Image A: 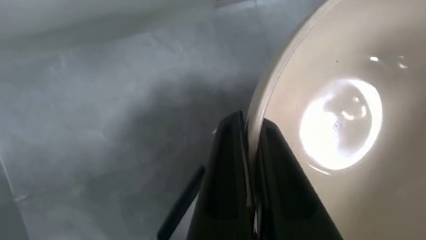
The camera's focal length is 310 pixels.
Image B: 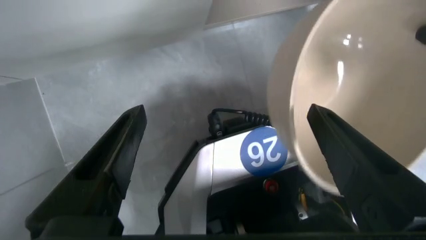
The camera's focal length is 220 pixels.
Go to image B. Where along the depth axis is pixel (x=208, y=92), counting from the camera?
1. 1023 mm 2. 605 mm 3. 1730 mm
2. 605 mm
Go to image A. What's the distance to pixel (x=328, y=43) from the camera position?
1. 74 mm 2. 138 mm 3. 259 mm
2. 138 mm
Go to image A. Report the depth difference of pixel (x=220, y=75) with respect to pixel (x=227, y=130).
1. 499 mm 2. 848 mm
1. 499 mm
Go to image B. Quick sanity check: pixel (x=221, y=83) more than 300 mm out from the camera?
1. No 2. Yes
2. Yes
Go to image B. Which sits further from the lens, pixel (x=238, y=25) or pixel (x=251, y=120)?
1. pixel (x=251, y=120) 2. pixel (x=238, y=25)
2. pixel (x=238, y=25)
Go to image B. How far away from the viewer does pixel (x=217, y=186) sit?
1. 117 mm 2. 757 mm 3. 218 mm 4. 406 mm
4. 406 mm
